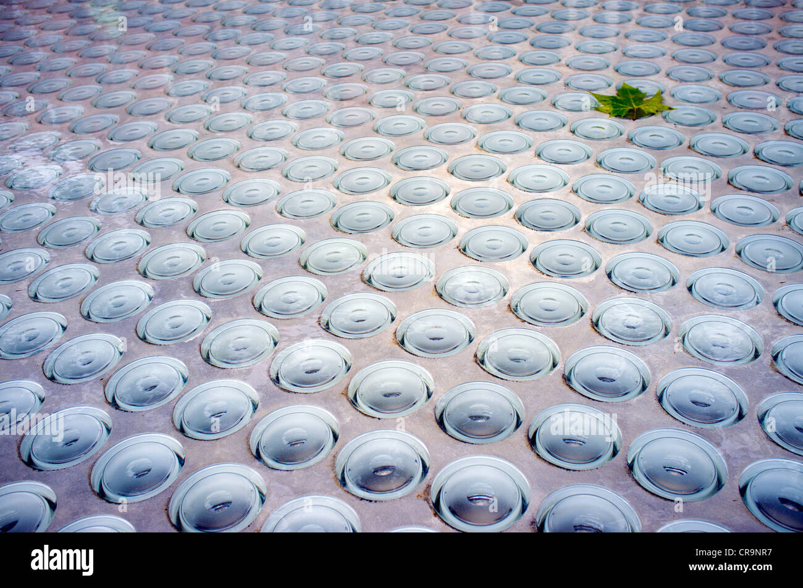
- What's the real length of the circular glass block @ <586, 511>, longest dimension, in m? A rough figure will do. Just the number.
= 0.1
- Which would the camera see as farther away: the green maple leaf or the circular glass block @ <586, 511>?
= green maple leaf
